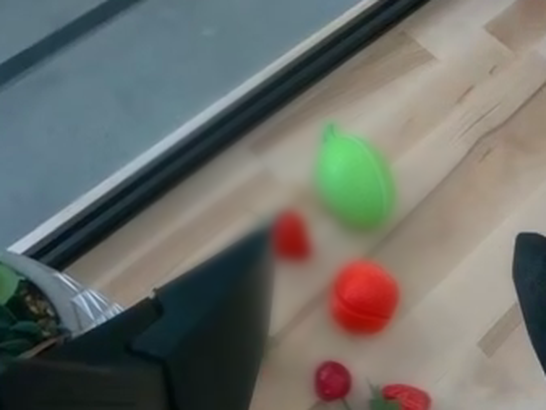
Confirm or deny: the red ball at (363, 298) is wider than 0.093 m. No
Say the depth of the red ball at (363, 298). Close to 0.317 m.
